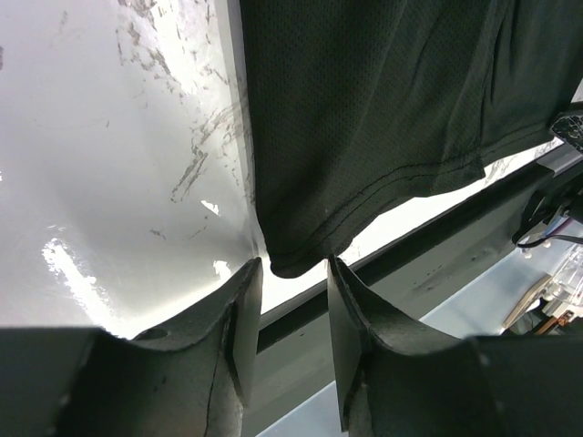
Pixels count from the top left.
* **dark rail in view:** yes
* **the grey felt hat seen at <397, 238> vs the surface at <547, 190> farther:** no grey felt hat visible
* **the surface at <181, 198> distance to camera:** 11.4 centimeters
